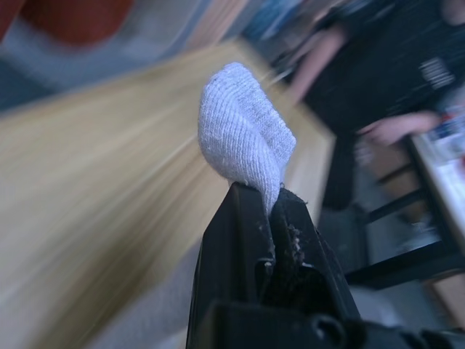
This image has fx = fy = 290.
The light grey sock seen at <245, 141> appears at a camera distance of 79mm.
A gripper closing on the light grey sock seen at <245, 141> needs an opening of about 39mm.
